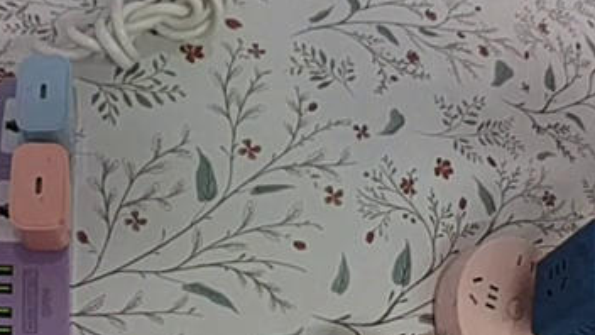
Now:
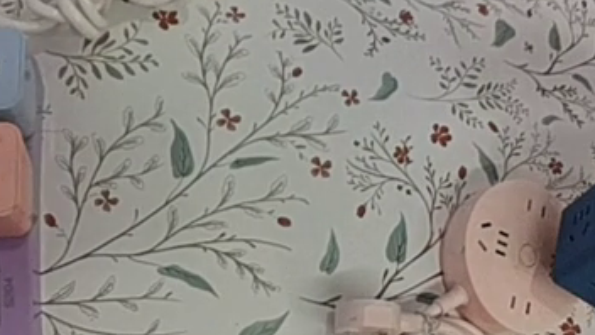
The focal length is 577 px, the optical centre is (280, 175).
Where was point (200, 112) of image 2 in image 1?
[223, 141]
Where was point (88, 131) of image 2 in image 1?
[119, 154]
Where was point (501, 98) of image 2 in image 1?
[499, 135]
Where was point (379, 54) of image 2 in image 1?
[387, 92]
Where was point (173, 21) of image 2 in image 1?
[198, 54]
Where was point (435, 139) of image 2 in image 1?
[438, 172]
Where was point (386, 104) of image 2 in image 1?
[393, 138]
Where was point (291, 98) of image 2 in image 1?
[307, 131]
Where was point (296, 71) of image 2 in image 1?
[312, 106]
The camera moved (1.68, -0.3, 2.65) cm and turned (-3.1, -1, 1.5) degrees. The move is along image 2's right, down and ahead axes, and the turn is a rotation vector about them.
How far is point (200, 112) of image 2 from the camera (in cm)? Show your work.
Same point in image 1: (223, 141)
Lens distortion: small
With the camera's turn undone = (223, 141) rotated by (3.1, 1, -1.5) degrees = (232, 111)
Shift in x = 232 − 200 = 32 px
Pixels from centre = 232 − 280 = -48 px
Depth = (focal length × move right − pixels from centre × move ahead) ÷ shift = (577 × 1.68 − (-48) × 2.65) ÷ 32 = (969.36 − (-127.2)) ÷ 32 = 1096.56 ÷ 32 = 34.3 cm
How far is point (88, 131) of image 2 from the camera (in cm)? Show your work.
Same point in image 1: (119, 154)
Lens distortion: too large to triangulate
Depth ≈ 31.6 cm
